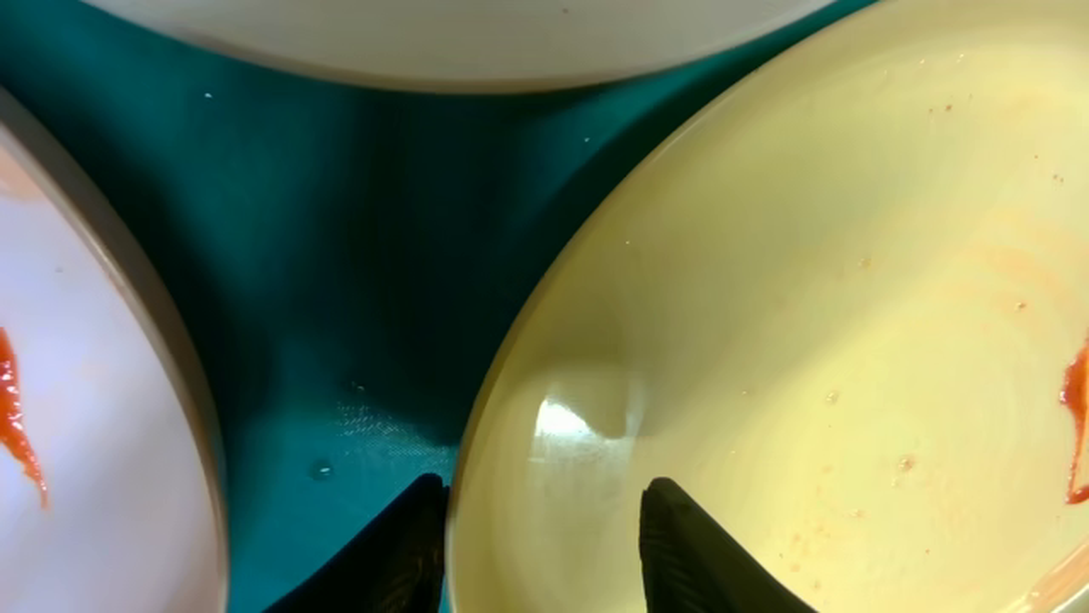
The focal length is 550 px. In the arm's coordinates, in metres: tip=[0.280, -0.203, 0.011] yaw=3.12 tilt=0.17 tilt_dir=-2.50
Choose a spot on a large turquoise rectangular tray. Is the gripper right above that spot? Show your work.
Large turquoise rectangular tray: at (341, 256)
Spot straight below the gripper: (536, 475)
Gap right in the picture ~ -0.032 m
Gap up in the picture ~ 0.041 m
Picture right, in the arm's axes = (cos(yaw), sin(yaw)) = (cos(3.12), sin(3.12)) = (-1.000, 0.022)
Picture up, in the arm's axes = (-sin(yaw), cos(yaw)) = (-0.022, -1.000)
Move = gap right * picture right + gap up * picture up = -0.032 * (-1.000, 0.022) + 0.041 * (-0.022, -1.000) = (0.031, -0.042) m
Goal = tip + move = (0.280, -0.203) + (0.031, -0.042) = (0.311, -0.245) m
Distance to move = sqrt(0.031**2 + (-0.042)**2) = 0.052 m
Lined up (within 0.02 m)? 0.052 >= 0.02, so no
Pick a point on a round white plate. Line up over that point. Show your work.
Round white plate: at (70, 424)
Spot straight below the gripper: (536, 475)
Gap right in the picture ~ -0.078 m
Gap up in the picture ~ 0.013 m
Picture right, in the arm's axes = (cos(yaw), sin(yaw)) = (cos(3.12), sin(3.12)) = (-1.000, 0.022)
Picture up, in the arm's axes = (-sin(yaw), cos(yaw)) = (-0.022, -1.000)
Move = gap right * picture right + gap up * picture up = -0.078 * (-1.000, 0.022) + 0.013 * (-0.022, -1.000) = (0.078, -0.015) m
Goal = tip + move = (0.280, -0.203) + (0.078, -0.015) = (0.358, -0.218) m
Distance to move = sqrt(0.078**2 + (-0.015)**2) = 0.079 m
Lined up to begin with (within 0.02 m)? 0.079 >= 0.02, so no
